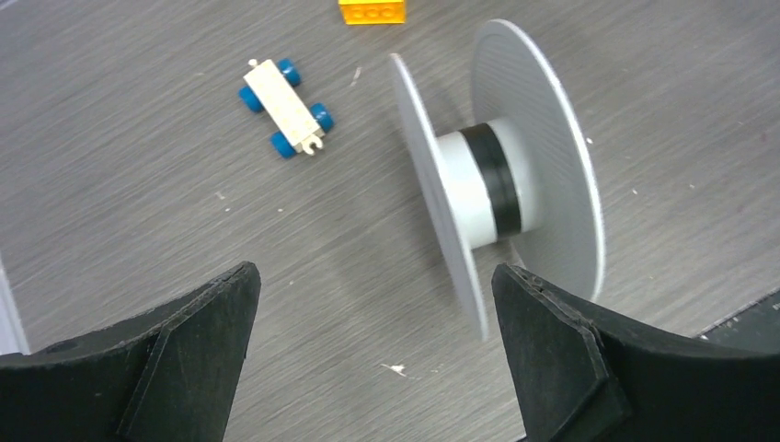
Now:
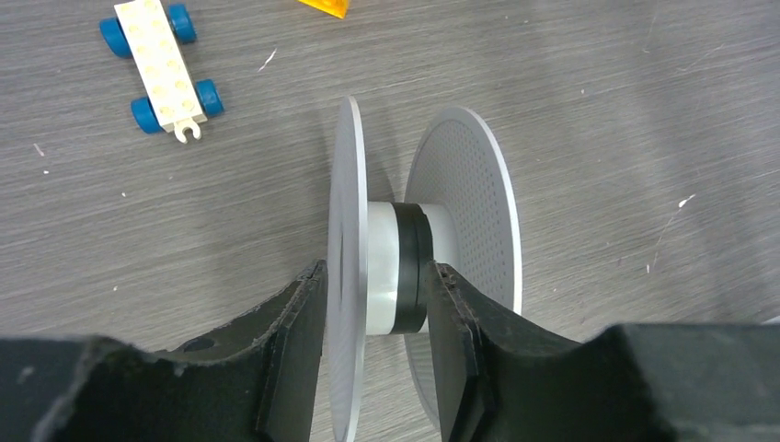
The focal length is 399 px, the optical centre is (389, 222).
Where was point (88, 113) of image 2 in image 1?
[244, 159]
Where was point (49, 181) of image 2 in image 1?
[231, 215]
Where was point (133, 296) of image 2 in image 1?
[306, 285]
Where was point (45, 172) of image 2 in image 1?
[227, 210]
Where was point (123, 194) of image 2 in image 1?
[280, 210]
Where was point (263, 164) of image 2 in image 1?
[375, 155]
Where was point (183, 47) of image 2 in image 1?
[295, 88]
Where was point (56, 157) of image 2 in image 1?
[231, 196]
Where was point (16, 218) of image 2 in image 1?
[217, 247]
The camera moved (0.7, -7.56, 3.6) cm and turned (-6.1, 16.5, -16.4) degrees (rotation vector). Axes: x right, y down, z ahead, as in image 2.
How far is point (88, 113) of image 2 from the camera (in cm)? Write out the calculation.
In image 1: (244, 159)
Lens distortion: small
Without the rotation = (244, 159) rotated by (6.1, -16.5, 16.4) degrees = (126, 36)
Shift in y = 36 - 113 = -77 px
Pixels from centre = 36 - 222 = -186 px
Depth = (focal length * move down - pixels from centre * move ahead) / shift = (399 * (-7.56) - (-186) * 3.6) / (-77) = (-3016.44 - (-669.6)) / (-77) = -2346.84 / (-77) = 30.5 cm
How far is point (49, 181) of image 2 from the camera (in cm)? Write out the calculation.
In image 1: (231, 215)
Lens distortion: small
Without the rotation = (231, 215) rotated by (6.1, -16.5, 16.4) degrees = (91, 96)
Shift in y = 96 - 181 = -85 px
Pixels from centre = 96 - 222 = -126 px
Depth = (focal length * move down - pixels from centre * move ahead) / shift = (399 * (-7.56) - (-126) * 3.6) / (-85) = (-3016.44 - (-453.6)) / (-85) = -2562.84 / (-85) = 30.2 cm
